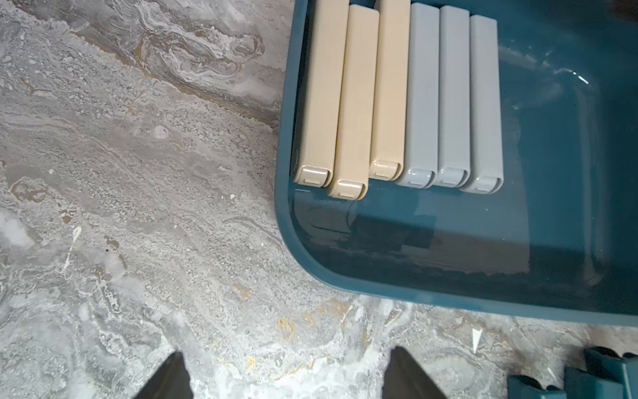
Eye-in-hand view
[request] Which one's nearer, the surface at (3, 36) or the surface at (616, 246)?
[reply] It looks like the surface at (3, 36) is nearer.
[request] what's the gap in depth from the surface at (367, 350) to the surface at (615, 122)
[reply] The surface at (615, 122) is farther by 0.06m.
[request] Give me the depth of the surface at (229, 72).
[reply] I'd say 0.25m.
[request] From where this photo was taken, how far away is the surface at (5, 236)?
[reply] That's 0.20m.
